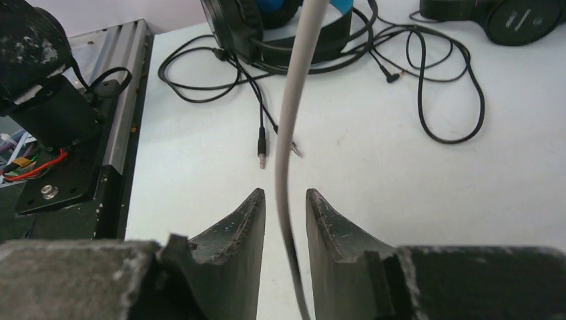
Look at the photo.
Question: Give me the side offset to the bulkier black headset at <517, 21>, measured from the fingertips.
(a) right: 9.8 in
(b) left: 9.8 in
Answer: a

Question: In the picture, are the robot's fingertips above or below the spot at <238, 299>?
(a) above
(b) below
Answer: a

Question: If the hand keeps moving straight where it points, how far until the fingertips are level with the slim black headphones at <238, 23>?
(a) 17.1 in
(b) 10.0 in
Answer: b

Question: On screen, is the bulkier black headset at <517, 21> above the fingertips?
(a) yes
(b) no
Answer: a

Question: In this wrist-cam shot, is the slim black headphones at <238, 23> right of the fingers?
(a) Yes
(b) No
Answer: b

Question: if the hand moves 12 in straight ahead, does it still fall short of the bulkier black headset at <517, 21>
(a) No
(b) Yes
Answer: a

